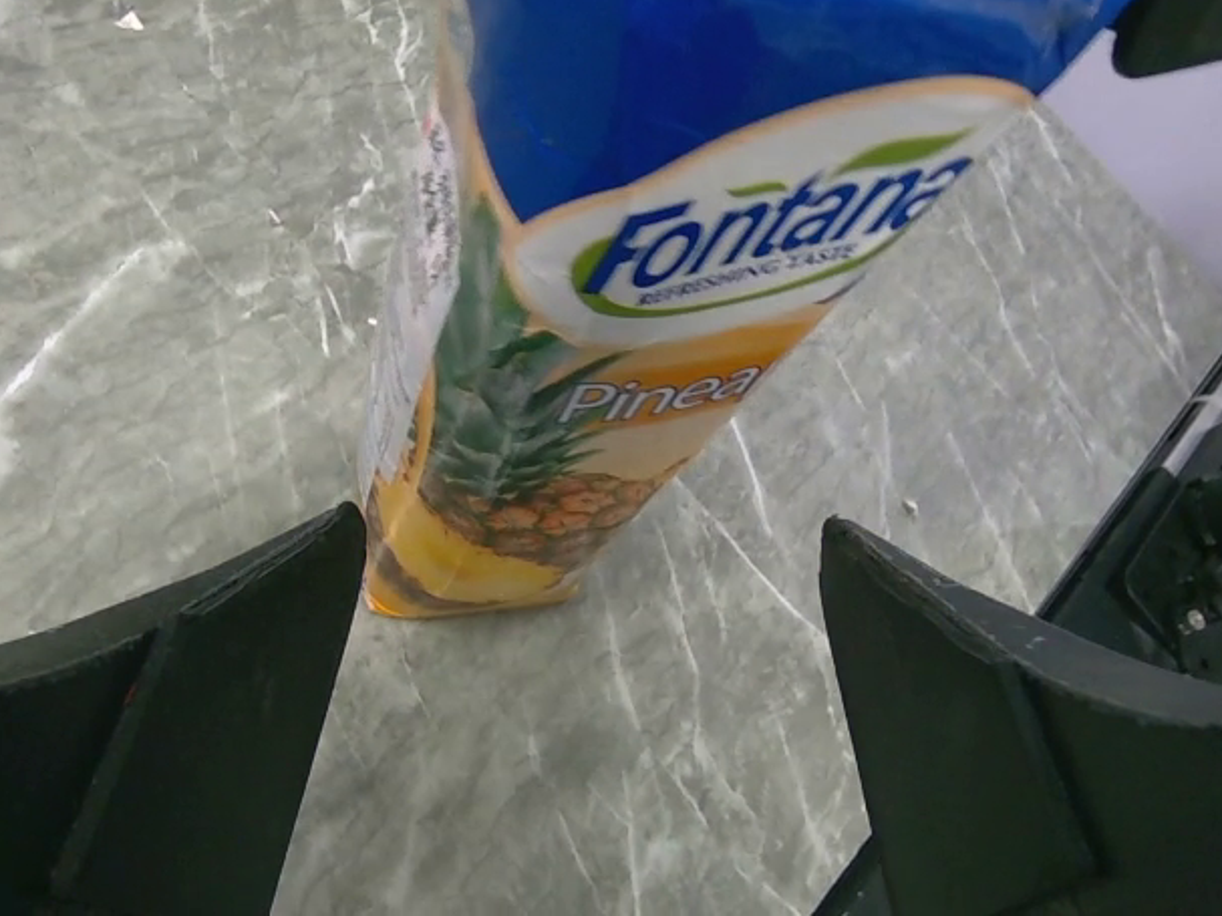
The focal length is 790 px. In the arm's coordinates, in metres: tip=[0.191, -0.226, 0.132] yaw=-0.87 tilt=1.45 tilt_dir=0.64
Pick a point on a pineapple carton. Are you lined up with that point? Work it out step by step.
Pineapple carton: at (675, 149)
Where the gripper would land if lowered straight down: (447, 681)
Error right in the image: about -0.021 m (as if seen from straight overhead; perspective puts the point's pixel right of the landing spot)
Error up in the image: about 0.007 m
Image right, in the arm's axes = (cos(yaw), sin(yaw)) = (cos(-0.87), sin(-0.87)) = (0.645, -0.764)
Image up, in the arm's axes = (-sin(yaw), cos(yaw)) = (0.764, 0.645)
Move = error right * image right + error up * image up = -0.021 * (0.645, -0.764) + 0.007 * (0.764, 0.645) = (-0.008, 0.021) m
Target = tip + move = (0.191, -0.226) + (-0.008, 0.021) = (0.183, -0.205) m
Length of the move = sqrt((-0.008)^2 + 0.021^2) = 0.022 m
Lined up (within 0.02 m)? 0.022 >= 0.02, so no
